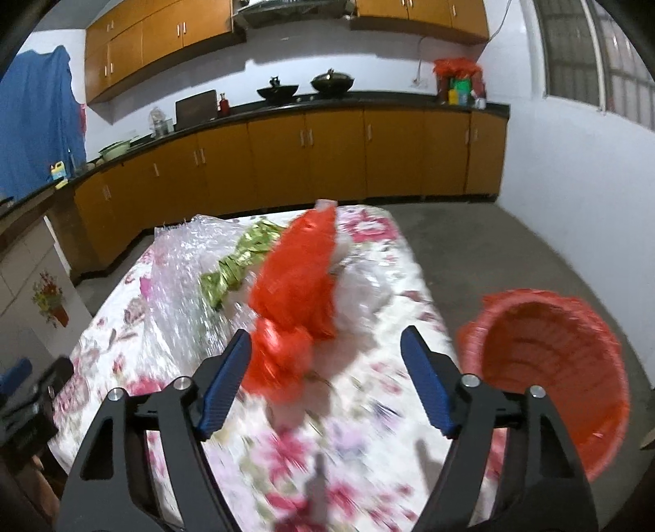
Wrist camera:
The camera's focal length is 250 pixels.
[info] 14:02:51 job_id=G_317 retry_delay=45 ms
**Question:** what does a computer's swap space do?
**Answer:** it uses part of the disk as extra memory when the ram gets full.

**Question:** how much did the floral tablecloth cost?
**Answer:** can't tell from the photo

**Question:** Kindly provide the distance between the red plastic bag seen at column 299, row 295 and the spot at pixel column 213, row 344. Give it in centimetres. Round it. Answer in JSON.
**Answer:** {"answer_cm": 8}

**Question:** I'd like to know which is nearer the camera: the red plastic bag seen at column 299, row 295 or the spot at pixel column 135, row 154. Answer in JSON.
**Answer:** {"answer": "red plastic bag seen at column 299, row 295"}

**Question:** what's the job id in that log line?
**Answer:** the job id is G_317.

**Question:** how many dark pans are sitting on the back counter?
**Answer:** two

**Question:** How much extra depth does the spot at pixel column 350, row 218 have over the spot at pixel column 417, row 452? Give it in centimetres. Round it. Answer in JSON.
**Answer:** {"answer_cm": 35}

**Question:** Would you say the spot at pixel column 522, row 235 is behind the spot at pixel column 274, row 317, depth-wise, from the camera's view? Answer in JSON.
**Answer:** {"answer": true}

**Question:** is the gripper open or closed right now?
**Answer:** it's open

